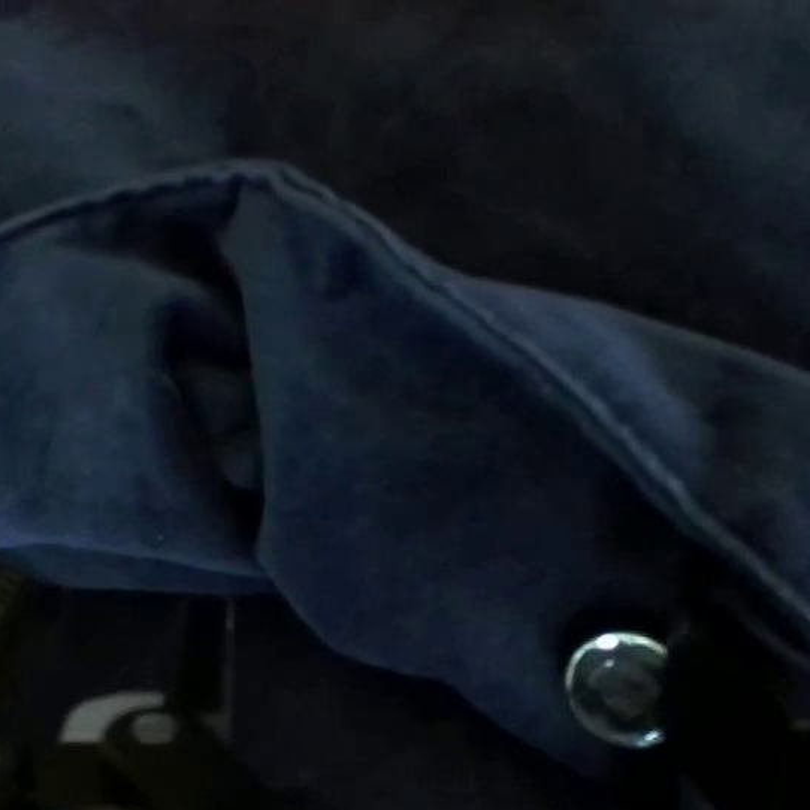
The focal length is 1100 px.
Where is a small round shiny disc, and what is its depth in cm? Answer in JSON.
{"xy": [617, 691], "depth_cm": 17.6}
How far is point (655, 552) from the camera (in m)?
0.168
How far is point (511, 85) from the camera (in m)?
0.193
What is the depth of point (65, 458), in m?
0.193
